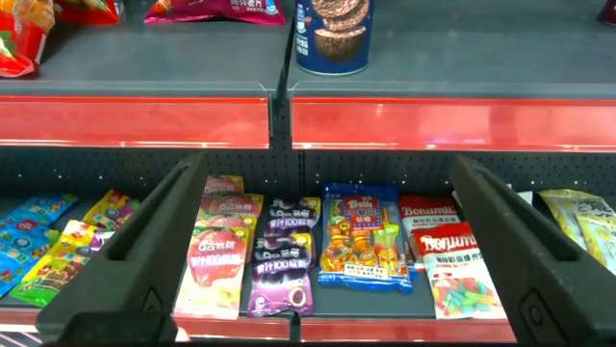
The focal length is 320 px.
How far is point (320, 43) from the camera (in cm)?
25.0
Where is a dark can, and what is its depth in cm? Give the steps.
Location: (332, 20)
Edge pixels: (295, 37), (370, 37)
Size in pixels = 370 - 295 = 75 px
Actual size ≈ 6.0 cm
Distance = focal length × actual size / size in pixels = 320 × 6.0 / 75 = 25.6 cm
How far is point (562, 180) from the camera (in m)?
0.728
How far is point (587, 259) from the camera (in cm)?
8.0
